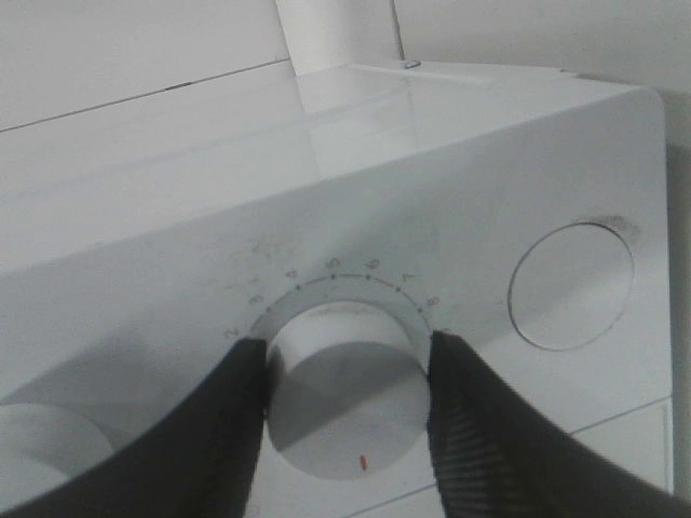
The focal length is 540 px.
Operator: What's the camera depth reading for the flat round button at (571,285) (meters)?
Robot: 0.140
Operator: How far apart, point to point, are point (181,255) and the flat round button at (571,285) (meters)?
Robot: 0.097
Operator: Tell me how far into the scene point (523,440) sits, measured from the camera. [meters]
Robot: 0.077
